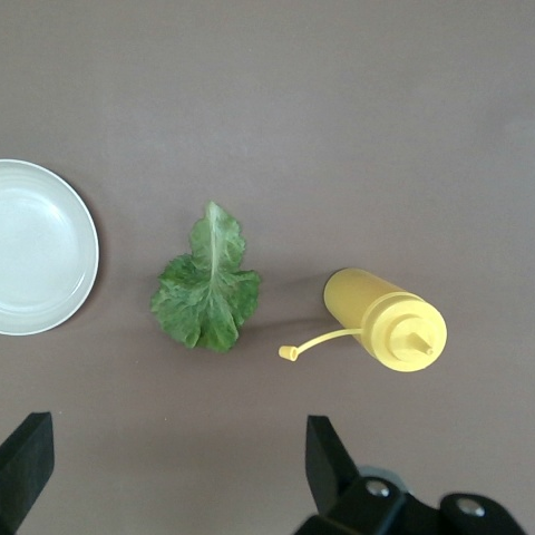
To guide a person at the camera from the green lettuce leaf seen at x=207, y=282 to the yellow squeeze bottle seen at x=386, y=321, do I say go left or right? right
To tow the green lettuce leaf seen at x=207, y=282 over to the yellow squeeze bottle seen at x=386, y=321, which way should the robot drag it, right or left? right
